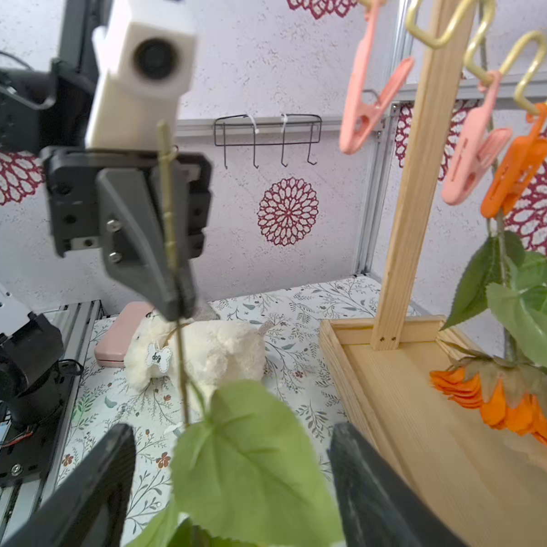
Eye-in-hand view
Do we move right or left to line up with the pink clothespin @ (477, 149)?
right
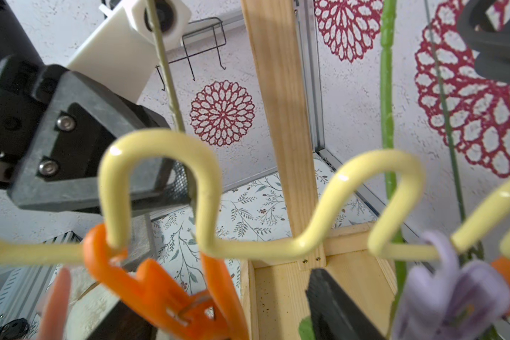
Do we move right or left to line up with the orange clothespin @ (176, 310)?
left
